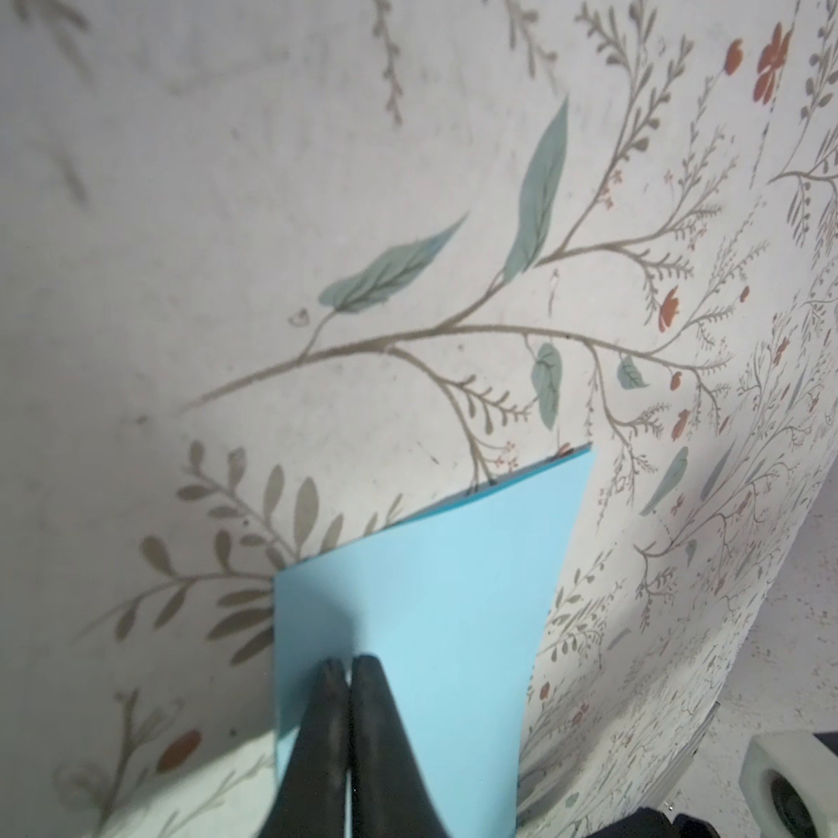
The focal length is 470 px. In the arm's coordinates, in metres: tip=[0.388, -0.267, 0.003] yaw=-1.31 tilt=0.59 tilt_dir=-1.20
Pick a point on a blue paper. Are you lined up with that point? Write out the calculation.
Blue paper: pixel (432, 595)
Spot straight below the gripper: (337, 669)
Gap right in the image ≈ 0.025 m
Gap up in the image ≈ 0.006 m
Image right, in the arm's axes = (cos(yaw), sin(yaw)) = (cos(-1.31), sin(-1.31)) = (0.258, -0.966)
Image up, in the arm's axes = (-sin(yaw), cos(yaw)) = (0.966, 0.258)
Move = gap right * image right + gap up * image up = 0.025 * (0.258, -0.966) + 0.006 * (0.966, 0.258) = (0.012, -0.023) m
Goal = tip + move = (0.388, -0.267) + (0.012, -0.023) = (0.400, -0.290) m
Distance to move = sqrt(0.012^2 + (-0.023)^2) = 0.026 m
Lined up (within 0.02 m)? 0.026 >= 0.02, so no
